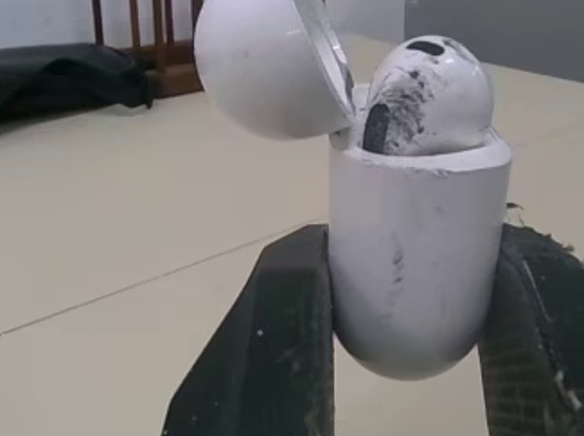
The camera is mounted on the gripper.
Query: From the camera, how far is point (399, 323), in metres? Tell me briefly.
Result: Point (399, 323) sits about 0.08 m away.
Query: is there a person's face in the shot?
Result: no
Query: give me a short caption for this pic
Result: gripper holding a scuffed white case
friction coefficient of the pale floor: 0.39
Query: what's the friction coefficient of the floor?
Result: 0.39
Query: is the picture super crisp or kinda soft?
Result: kinda soft and grainy
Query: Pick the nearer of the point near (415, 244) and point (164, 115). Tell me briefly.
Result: The point near (415, 244), by the look of it.
